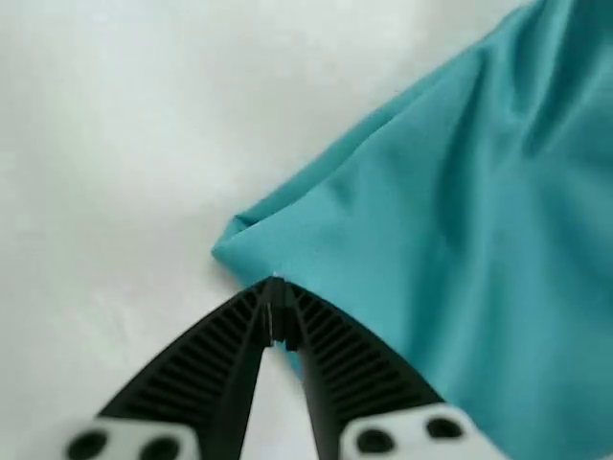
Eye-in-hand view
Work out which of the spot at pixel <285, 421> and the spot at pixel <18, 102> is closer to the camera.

The spot at pixel <18, 102>.

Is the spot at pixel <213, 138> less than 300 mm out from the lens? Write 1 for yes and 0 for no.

1

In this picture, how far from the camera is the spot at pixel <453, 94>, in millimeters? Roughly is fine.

144 mm.

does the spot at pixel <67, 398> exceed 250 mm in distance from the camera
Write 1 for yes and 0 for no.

0

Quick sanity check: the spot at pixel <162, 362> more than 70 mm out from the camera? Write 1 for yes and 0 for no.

1

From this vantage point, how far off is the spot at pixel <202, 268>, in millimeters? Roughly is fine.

169 mm.

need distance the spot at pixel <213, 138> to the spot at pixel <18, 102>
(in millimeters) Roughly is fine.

69 mm.

